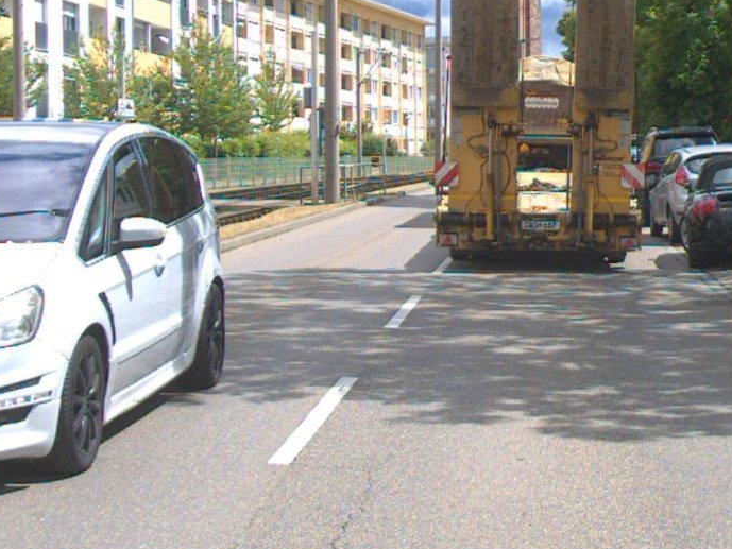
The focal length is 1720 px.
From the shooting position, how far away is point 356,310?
1598 cm

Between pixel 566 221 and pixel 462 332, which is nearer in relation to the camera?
pixel 462 332

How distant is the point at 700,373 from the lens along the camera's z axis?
37.8 feet

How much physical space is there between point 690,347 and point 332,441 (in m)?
4.77

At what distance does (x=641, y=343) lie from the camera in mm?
13350

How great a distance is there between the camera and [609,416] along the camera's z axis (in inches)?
386

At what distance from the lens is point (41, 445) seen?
7.77 meters

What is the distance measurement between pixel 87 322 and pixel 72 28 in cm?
7015

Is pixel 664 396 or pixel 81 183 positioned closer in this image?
pixel 81 183

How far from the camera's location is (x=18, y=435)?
25.4 feet

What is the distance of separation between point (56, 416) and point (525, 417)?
9.71ft

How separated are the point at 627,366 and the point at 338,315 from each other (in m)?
4.11

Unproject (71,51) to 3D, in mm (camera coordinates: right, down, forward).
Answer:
(-11955, -8724, 71420)

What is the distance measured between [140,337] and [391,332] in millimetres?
5073

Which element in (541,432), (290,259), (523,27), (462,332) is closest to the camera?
(541,432)

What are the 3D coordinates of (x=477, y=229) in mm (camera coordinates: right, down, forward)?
(1344, -502, 20655)

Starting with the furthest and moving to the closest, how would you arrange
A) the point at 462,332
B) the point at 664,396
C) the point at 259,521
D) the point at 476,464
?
the point at 462,332 > the point at 664,396 > the point at 476,464 > the point at 259,521

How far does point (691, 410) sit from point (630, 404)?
0.38m

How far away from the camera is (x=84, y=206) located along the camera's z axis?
8.59 m

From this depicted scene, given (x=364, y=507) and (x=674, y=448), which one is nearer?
(x=364, y=507)

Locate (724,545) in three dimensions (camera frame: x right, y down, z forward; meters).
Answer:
(1.40, 1.01, 6.71)

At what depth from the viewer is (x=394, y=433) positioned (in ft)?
30.3

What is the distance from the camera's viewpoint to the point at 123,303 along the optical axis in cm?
882
